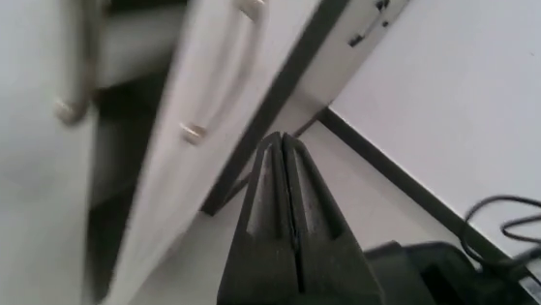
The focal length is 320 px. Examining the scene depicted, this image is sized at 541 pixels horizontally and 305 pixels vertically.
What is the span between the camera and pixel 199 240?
0.768m

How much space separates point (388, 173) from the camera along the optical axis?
3.776ft

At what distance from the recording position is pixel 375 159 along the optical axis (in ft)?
3.794

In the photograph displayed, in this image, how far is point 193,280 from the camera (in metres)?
0.686
